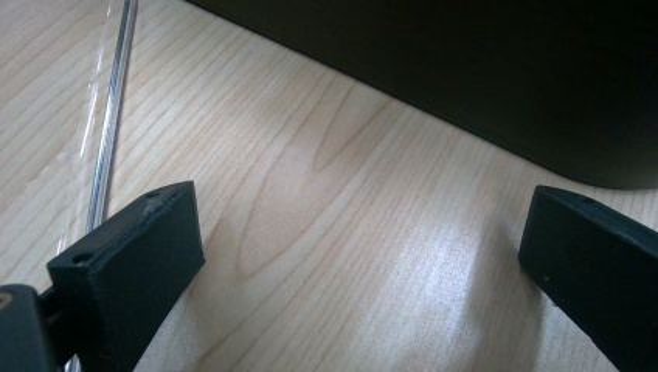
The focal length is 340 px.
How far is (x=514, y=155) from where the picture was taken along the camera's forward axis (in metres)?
0.109

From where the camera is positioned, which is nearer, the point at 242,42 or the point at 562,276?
the point at 562,276

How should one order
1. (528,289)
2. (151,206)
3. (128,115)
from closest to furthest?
(151,206), (528,289), (128,115)

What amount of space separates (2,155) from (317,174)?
10.2 cm

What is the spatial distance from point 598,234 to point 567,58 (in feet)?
0.132

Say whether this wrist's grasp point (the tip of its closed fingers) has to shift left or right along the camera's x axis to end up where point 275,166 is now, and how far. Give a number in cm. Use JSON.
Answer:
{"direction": "left", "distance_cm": 2.7}

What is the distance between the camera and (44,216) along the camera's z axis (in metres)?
0.100

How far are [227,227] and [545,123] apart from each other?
3.73 inches

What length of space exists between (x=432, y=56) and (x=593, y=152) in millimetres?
52

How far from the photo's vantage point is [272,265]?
0.309 ft

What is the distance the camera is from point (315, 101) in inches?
4.65

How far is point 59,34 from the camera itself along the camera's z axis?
132 millimetres

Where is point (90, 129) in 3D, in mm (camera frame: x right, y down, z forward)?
(-80, -19, 113)

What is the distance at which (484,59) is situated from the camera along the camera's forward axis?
0.287ft

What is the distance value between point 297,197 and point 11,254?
0.082 metres

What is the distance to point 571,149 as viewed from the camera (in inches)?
3.72

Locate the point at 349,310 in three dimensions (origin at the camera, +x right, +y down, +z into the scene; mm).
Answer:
(6, 33, 89)

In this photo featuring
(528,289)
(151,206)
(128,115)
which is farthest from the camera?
(128,115)

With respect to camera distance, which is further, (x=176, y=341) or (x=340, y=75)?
(x=340, y=75)

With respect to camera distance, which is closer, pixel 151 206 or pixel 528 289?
pixel 151 206

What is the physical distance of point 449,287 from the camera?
3.61 inches

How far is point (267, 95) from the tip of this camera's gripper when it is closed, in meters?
0.051

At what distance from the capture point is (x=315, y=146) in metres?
0.110

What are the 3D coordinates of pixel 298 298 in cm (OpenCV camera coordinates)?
(-0.8, 3.0, 9.1)

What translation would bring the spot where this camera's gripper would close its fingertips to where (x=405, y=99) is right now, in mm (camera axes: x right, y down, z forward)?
(17, -37, 2)

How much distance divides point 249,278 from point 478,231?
6.7 centimetres

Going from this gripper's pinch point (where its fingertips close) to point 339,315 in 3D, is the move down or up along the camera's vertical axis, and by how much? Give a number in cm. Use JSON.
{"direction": "down", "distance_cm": 2.7}
